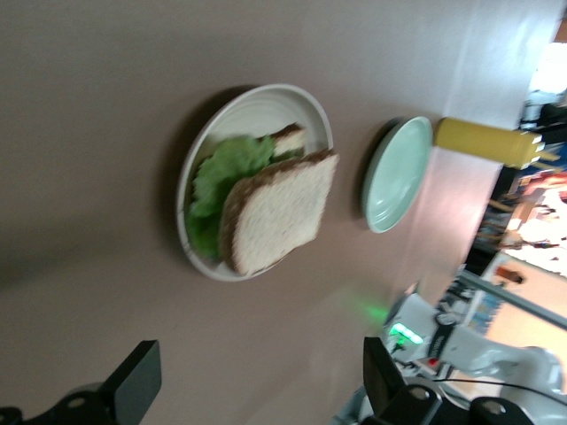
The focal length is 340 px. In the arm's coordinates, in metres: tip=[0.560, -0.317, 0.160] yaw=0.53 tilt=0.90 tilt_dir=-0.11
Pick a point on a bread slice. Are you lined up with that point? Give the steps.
Bread slice: at (279, 212)
Where the gripper would land if lowered straight down: (117, 217)
Error right in the image: about 0.116 m
Error up in the image: about -0.025 m
Image right, in the arm's axes = (cos(yaw), sin(yaw)) = (cos(0.53), sin(0.53)) = (0.863, 0.506)
Image up, in the arm's axes = (-sin(yaw), cos(yaw)) = (-0.506, 0.863)
Move = error right * image right + error up * image up = 0.116 * (0.863, 0.506) + (-0.025) * (-0.506, 0.863) = (0.113, 0.037) m
Goal = tip + move = (0.560, -0.317) + (0.113, 0.037) = (0.673, -0.280) m
Length of the move = sqrt(0.113^2 + 0.037^2) = 0.119 m
Lined up (within 0.02 m)? 0.119 >= 0.02, so no
